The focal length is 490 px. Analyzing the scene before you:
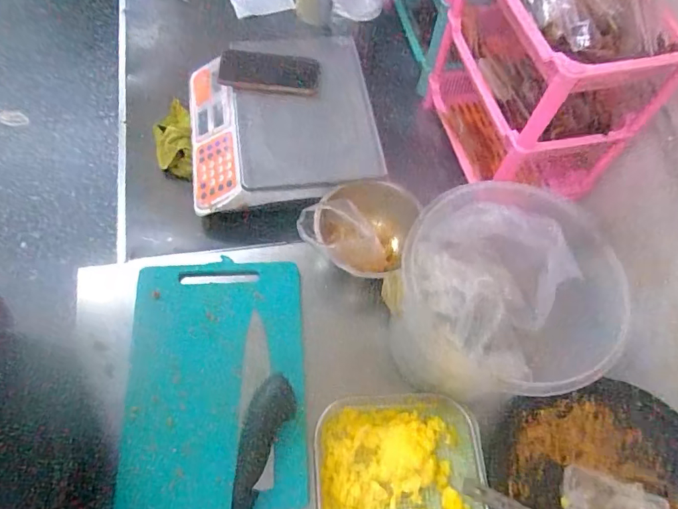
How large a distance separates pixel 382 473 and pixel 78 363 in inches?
18.11

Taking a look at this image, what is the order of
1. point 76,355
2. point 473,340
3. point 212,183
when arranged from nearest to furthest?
point 473,340 < point 76,355 < point 212,183

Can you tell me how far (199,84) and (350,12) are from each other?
1.053ft

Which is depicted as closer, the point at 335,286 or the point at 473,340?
the point at 473,340

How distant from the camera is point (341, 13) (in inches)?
37.40

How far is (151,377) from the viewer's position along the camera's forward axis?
70.0cm

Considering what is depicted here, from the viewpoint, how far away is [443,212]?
611mm

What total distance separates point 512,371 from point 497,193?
8.79 inches

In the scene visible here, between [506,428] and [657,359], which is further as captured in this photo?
[657,359]

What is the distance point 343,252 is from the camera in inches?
29.13

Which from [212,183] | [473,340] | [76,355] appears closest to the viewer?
[473,340]

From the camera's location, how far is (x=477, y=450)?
64.7cm

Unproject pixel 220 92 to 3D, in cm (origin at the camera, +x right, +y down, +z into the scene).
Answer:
(-21.4, -28.9, 86.6)

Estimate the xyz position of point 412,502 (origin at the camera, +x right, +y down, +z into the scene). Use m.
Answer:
(0.096, 0.329, 0.644)

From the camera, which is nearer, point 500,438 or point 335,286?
point 500,438

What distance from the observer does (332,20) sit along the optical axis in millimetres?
937

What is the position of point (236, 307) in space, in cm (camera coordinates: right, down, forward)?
(-16.2, 8.4, 75.7)

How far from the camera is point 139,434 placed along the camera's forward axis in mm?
658

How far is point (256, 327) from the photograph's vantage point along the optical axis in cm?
75.1

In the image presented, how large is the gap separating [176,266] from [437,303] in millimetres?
414

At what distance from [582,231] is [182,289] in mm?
564

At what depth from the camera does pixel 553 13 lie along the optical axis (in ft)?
2.173

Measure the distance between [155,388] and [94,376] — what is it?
0.287 ft
